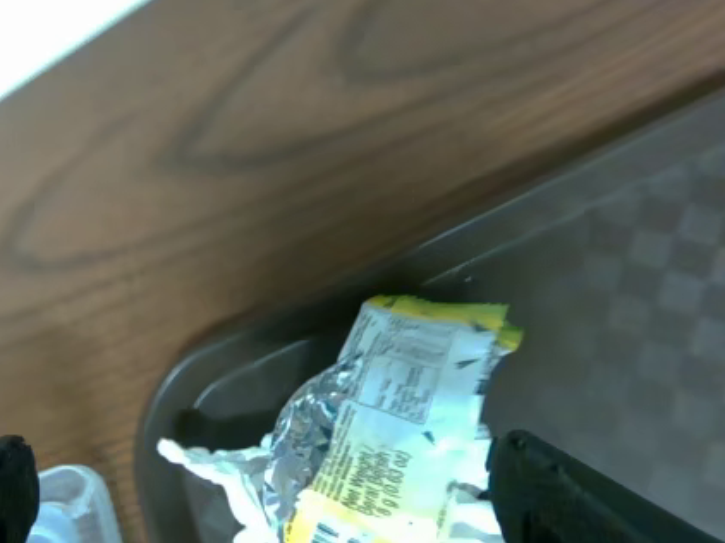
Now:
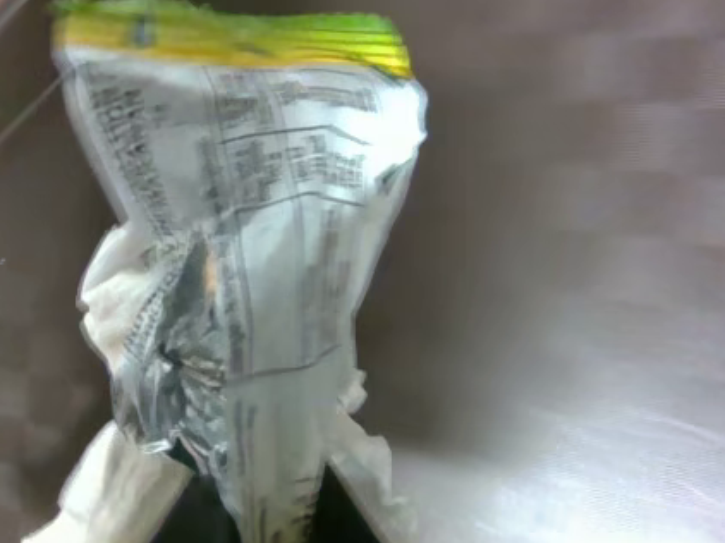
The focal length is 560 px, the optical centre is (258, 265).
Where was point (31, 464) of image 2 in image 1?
hidden
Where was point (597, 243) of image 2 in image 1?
out of view
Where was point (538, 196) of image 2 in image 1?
[710, 462]
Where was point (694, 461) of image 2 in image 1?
out of view
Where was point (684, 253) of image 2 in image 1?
out of view
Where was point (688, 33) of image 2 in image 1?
out of view
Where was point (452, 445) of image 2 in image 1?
out of view
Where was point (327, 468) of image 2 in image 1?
on the gripper
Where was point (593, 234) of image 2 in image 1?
out of view
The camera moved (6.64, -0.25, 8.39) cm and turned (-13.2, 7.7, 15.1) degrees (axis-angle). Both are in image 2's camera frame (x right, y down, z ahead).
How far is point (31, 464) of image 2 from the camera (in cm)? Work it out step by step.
Match in image 1: hidden, so can't triangulate
Depth ≈ 14.9 cm
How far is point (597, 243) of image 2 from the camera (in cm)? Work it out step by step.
Match in image 1: out of view, so can't triangulate
Depth ≈ 11.4 cm
